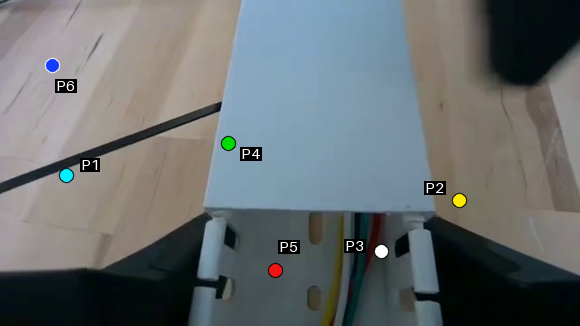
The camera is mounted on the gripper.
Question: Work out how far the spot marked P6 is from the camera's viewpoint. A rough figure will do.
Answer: 0.17 m.

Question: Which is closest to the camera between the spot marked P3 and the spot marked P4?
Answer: The spot marked P4.

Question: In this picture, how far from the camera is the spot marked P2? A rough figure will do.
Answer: 0.12 m.

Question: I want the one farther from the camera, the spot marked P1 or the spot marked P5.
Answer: The spot marked P1.

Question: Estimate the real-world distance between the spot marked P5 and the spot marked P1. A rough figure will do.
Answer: 0.11 m.

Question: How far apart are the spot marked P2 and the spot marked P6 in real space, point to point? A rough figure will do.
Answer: 0.23 m.

